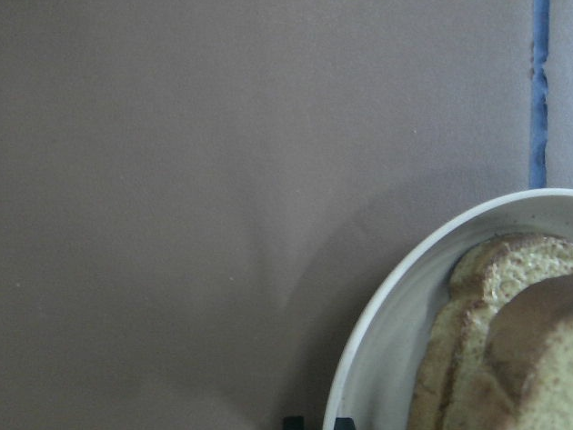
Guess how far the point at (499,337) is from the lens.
about 125 mm
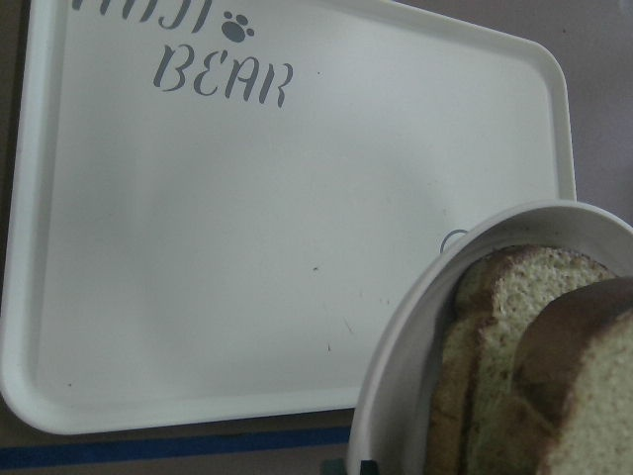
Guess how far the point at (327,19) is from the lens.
about 311 mm
